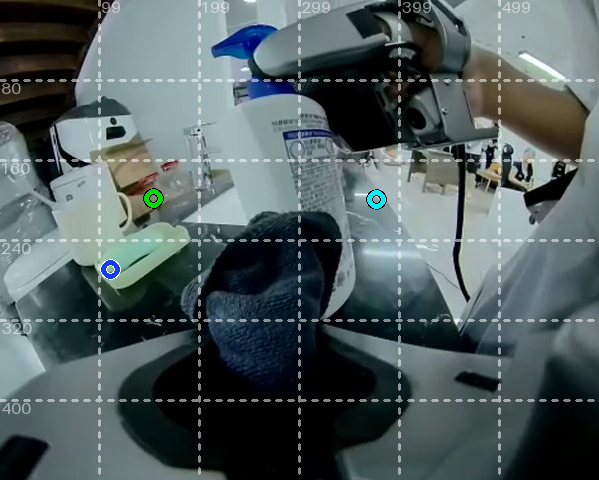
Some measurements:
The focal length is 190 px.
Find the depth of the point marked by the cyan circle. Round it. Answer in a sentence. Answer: It's 39 centimeters away.
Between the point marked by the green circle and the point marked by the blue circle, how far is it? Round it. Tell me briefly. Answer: About 74 centimeters apart.
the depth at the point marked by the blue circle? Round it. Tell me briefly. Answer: Looks like 15 centimeters.
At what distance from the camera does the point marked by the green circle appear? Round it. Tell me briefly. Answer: 70 centimeters.
